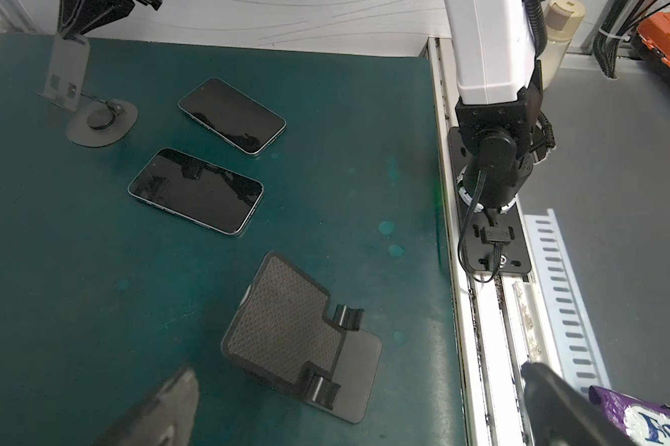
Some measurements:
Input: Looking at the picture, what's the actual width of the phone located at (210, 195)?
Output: 7.1 cm
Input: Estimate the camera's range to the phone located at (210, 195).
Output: 39.3 cm
